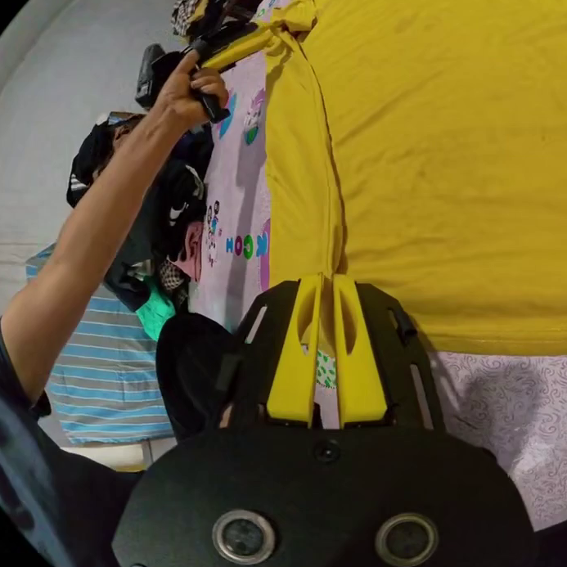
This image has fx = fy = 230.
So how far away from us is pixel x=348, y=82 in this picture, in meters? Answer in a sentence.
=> Relative to the camera, pixel x=348, y=82 sits at a depth of 0.181 m.
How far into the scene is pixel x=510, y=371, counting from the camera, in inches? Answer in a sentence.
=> Pixel x=510, y=371 sits 3.5 in from the camera.
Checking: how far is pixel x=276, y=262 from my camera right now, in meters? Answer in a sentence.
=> Seen from the camera, pixel x=276, y=262 lies at a depth of 0.295 m.
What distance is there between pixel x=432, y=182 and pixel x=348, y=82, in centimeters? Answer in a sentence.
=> Pixel x=432, y=182 and pixel x=348, y=82 are 16.0 cm apart.
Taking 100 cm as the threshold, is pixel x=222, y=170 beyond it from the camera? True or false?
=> False.
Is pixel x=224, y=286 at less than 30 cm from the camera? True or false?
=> False.
